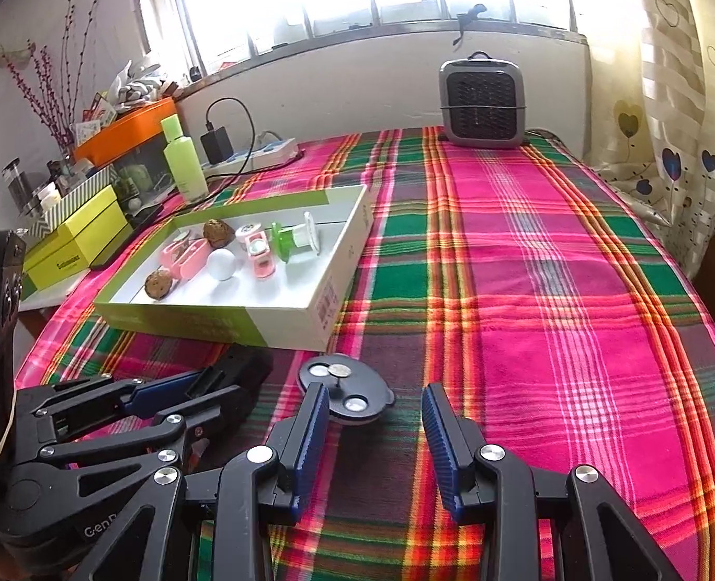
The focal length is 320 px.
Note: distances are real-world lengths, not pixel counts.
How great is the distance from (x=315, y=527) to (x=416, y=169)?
1.211 ft

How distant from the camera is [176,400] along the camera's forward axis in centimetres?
15.2

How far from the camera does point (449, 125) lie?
0.400 m

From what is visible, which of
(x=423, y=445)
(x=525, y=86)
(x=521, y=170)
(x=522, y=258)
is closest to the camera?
(x=423, y=445)

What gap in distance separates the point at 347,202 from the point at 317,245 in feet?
0.173

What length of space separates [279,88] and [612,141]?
70.2cm

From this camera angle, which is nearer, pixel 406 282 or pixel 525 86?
pixel 406 282

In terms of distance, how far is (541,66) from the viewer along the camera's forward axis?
0.457m

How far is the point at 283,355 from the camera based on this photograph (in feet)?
0.614

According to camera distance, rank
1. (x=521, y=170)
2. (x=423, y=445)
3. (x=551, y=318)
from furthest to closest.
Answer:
(x=521, y=170)
(x=551, y=318)
(x=423, y=445)

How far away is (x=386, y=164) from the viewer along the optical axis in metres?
0.393

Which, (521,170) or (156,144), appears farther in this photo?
(156,144)

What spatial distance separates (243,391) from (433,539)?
115 mm

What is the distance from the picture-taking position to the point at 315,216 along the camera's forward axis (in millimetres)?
292

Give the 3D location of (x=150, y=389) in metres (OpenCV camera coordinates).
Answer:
(-0.111, 0.050, 0.139)

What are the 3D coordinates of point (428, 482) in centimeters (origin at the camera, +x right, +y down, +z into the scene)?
(2.9, 8.0, 11.5)

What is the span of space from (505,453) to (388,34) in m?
0.696

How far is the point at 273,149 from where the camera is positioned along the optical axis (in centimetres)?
50.4

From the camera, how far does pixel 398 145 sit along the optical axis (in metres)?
0.463

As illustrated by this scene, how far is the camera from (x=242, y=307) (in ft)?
0.557

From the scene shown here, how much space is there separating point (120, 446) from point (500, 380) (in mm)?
172

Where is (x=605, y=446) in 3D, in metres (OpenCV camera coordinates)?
(0.113, 0.069, 0.102)

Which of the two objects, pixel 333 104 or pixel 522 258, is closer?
pixel 522 258
